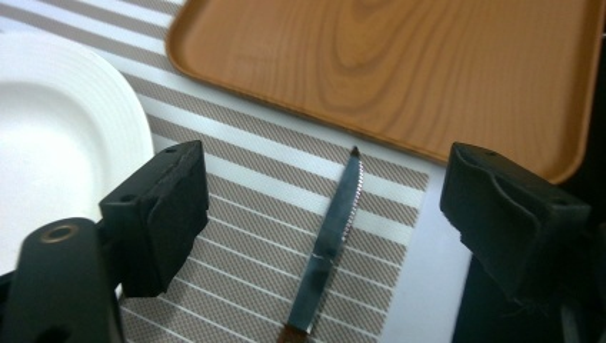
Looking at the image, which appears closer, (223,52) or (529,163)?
(529,163)

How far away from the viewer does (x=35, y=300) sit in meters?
0.051

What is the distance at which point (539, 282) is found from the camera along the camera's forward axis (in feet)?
0.232

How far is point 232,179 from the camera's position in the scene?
189mm

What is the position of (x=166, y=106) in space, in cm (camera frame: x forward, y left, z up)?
(20.8, 9.2, 4.4)

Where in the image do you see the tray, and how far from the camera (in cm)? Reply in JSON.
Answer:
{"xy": [400, 65], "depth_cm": 20.8}

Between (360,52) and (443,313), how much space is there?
16.8cm

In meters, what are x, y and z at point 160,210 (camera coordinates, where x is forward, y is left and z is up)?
(0.073, 0.034, -0.009)

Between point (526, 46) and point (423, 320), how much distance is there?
7.52 inches

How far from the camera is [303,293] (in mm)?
163

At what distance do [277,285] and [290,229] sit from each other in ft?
0.101

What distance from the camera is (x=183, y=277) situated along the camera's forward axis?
0.564 feet

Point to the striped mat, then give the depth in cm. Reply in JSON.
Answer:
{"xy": [273, 215], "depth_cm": 18.1}

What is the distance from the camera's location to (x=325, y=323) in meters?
0.161

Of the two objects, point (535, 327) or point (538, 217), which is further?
point (535, 327)

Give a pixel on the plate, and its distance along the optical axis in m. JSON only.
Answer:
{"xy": [57, 143], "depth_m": 0.196}

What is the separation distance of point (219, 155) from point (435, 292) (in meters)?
0.147

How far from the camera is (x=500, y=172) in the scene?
8.0cm

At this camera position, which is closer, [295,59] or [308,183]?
[308,183]

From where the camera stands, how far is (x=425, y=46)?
0.696ft
